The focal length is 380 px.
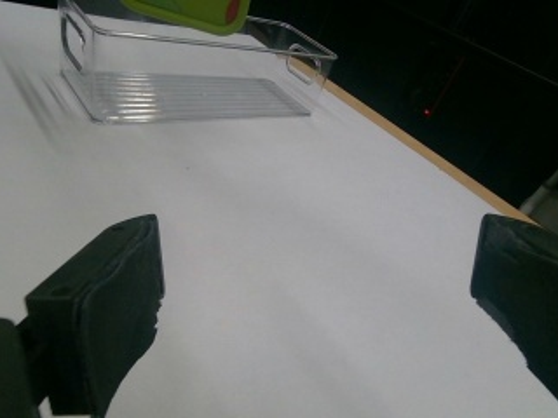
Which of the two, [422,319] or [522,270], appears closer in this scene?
[522,270]

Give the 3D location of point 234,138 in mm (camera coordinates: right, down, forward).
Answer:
(-41, -66, 353)

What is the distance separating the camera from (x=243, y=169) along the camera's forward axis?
318 millimetres

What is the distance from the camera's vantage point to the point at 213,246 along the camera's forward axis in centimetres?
23.9

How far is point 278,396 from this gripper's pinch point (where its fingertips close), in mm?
105

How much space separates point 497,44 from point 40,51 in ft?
5.613

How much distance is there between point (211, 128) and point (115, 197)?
13.6cm

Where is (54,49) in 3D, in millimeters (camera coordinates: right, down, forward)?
(-221, -158, 374)

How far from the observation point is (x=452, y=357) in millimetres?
231

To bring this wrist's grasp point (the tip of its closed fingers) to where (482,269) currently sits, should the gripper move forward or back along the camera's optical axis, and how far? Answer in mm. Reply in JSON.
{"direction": "back", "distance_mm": 28}

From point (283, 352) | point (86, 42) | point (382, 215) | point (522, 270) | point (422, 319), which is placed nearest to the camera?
point (522, 270)

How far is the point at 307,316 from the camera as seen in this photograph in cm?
22.0

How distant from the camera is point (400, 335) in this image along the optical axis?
0.232 m

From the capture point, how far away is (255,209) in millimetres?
281

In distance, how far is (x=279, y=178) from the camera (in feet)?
1.068

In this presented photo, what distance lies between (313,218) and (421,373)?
0.131 metres

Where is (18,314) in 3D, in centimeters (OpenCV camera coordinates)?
(-11.6, 4.7, 16.8)

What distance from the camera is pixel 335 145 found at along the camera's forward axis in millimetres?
415

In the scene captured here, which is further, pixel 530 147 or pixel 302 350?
pixel 530 147

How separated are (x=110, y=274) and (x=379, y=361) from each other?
18.7 centimetres

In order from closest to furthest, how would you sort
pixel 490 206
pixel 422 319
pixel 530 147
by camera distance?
pixel 422 319
pixel 490 206
pixel 530 147

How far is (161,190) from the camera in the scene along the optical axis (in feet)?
0.863

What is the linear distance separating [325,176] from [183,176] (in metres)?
0.133

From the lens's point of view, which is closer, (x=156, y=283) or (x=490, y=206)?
(x=156, y=283)

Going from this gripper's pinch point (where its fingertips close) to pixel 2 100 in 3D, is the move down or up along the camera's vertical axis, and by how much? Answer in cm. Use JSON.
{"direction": "up", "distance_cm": 8.8}

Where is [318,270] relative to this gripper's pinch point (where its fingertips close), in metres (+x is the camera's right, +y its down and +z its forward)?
(0.016, 0.035, 0.141)

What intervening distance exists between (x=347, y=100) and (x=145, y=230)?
1.899 feet
